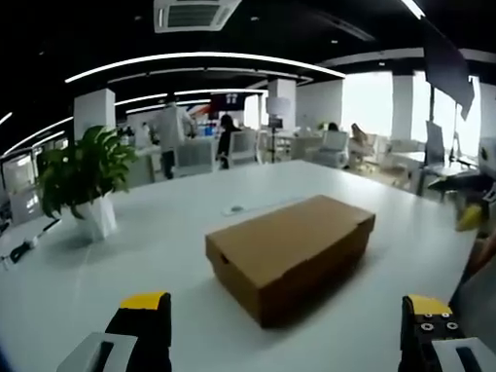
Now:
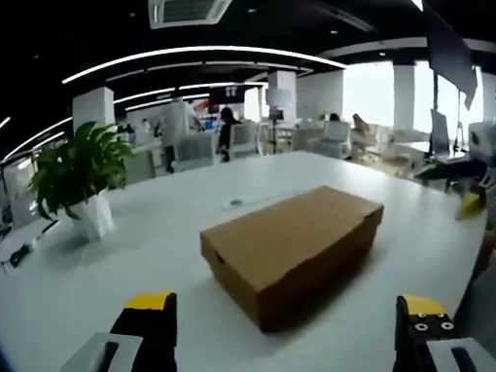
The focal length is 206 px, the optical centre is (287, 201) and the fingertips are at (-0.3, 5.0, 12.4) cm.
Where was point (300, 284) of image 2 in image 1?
[296, 285]
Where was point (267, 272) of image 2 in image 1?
[267, 271]
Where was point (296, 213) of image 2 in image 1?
[294, 220]
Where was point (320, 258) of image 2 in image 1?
[315, 261]
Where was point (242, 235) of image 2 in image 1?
[245, 238]
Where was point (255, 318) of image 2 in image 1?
[256, 316]
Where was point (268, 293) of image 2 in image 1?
[268, 290]
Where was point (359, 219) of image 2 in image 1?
[352, 226]
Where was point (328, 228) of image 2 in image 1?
[323, 234]
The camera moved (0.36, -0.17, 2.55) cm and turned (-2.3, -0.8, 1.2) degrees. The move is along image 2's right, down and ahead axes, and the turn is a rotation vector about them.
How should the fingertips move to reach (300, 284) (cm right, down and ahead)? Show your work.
In image 1: (296, 285)
Lens distortion: small
With the camera's turn undone = (296, 285) rotated by (2.3, 0.8, -1.2) degrees = (300, 275)
Disparity in y = 275 - 284 = -9 px, too small to triangulate
Depth by eye ~ 25.0 cm
Right of the camera ~ 1.7 cm
Down from the camera ~ 10.7 cm
Offset = (right, down, depth) - fingertips = (1.7, 10.7, 25.0) - (-0.3, 5.0, 12.4) = (2.0, 5.7, 12.6) cm
Is that point where the fingertips would close? no
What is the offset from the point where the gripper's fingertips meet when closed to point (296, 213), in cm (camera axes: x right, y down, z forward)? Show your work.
In image 1: (294, 220)
Lens distortion: small
With the camera's turn undone = (294, 220) rotated by (2.3, 0.8, -1.2) degrees = (297, 212)
Disparity in x = 297 - 296 = 1 px, too small to triangulate
Depth by eye ~ 35.2 cm
Right of the camera = (x - centre x) * depth / focal length = (296 - 287) * 35.2 / 206 = 1.5 cm
Down from the camera = (y - centre y) * depth / focal length = (213 - 201) * 35.2 / 206 = 2.1 cm
Offset = (right, down, depth) - fingertips = (1.5, 2.1, 35.2) - (-0.3, 5.0, 12.4) = (1.8, -2.9, 22.8) cm
Is that point where the fingertips would close? no
